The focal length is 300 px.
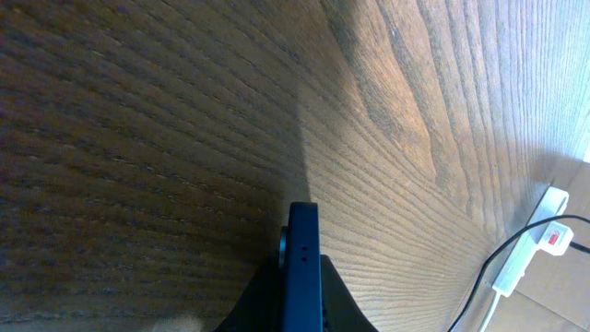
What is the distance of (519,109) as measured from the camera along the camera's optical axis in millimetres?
216

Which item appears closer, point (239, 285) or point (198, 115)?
point (198, 115)

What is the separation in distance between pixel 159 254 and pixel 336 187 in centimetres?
5.9

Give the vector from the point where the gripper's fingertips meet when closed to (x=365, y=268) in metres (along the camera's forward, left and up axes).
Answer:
(0.051, -0.034, -0.016)

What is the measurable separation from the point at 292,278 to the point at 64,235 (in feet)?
0.15

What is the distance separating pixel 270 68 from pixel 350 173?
0.170 feet

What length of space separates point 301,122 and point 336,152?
0.065 feet

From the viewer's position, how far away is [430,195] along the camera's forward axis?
165 mm

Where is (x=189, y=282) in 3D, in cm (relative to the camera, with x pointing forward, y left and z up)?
(7.7, 2.8, -3.0)

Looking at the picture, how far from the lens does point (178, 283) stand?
2.96 inches

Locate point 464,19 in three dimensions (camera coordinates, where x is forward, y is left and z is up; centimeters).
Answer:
(11.7, -6.6, 5.8)

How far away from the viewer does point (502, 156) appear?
0.772ft

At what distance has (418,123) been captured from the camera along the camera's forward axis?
0.410ft

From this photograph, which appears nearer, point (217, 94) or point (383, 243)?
point (217, 94)

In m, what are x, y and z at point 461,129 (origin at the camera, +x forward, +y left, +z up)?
(0.159, -0.087, 0.019)

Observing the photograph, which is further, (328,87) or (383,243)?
(383,243)

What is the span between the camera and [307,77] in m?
0.08

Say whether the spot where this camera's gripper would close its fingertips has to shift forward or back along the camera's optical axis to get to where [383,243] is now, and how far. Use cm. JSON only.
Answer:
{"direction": "forward", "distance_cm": 5.3}

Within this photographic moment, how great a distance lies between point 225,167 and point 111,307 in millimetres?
40

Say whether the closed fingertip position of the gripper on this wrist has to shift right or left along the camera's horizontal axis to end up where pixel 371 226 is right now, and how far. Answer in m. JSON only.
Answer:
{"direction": "right", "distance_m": 0.033}

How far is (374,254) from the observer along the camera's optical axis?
147mm

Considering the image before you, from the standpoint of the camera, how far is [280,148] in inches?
3.17

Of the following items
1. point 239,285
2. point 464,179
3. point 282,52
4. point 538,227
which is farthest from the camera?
point 538,227

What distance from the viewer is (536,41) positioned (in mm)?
184

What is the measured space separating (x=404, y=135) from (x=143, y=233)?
99 mm

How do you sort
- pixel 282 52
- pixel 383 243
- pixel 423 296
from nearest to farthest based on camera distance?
1. pixel 282 52
2. pixel 383 243
3. pixel 423 296

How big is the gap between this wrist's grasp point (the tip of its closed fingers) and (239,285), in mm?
18
